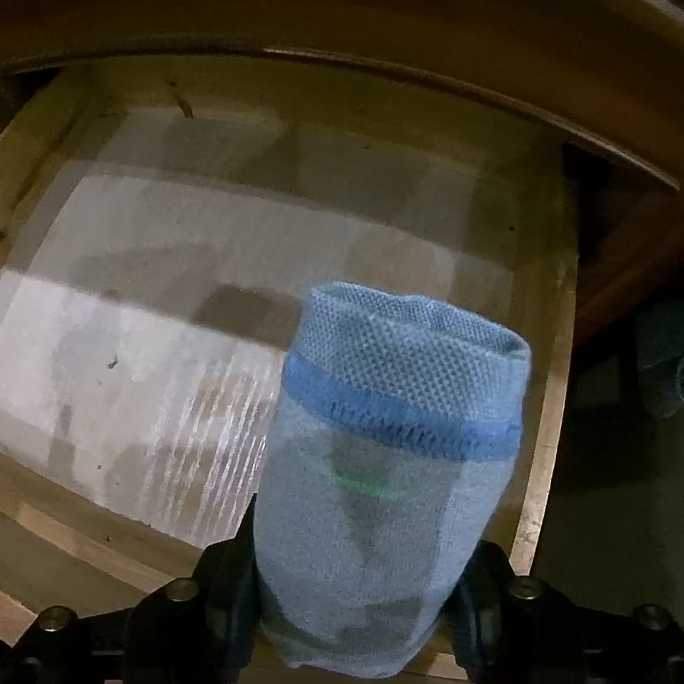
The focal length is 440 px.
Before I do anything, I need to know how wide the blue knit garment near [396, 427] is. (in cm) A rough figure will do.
4
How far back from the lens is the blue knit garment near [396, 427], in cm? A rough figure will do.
7
